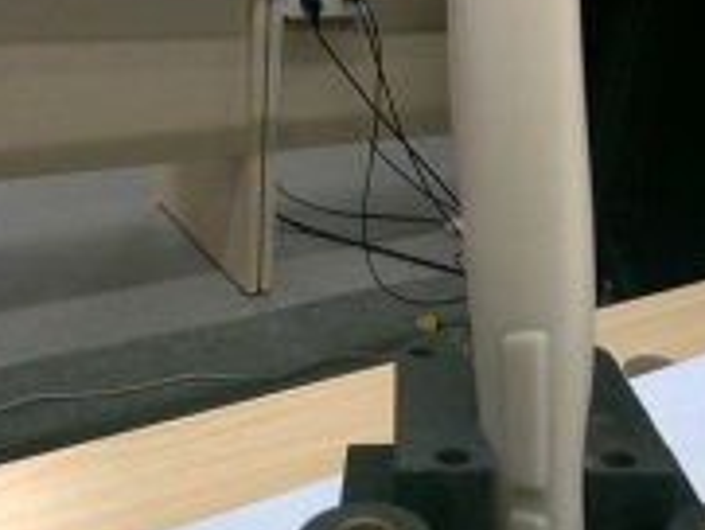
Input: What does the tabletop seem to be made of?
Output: Light wood or wood laminate.
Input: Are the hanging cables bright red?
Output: No, they're black.
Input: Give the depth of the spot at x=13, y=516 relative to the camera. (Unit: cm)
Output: approx. 38.6 cm
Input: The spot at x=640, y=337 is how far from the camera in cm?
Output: approx. 57.4 cm
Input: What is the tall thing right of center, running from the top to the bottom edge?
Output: It is a smooth, off-white upright piece with a raised rectangular strip near its bottom.
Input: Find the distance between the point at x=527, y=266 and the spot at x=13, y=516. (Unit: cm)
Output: approx. 36.8 cm
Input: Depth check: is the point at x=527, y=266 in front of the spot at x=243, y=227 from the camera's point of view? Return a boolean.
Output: true
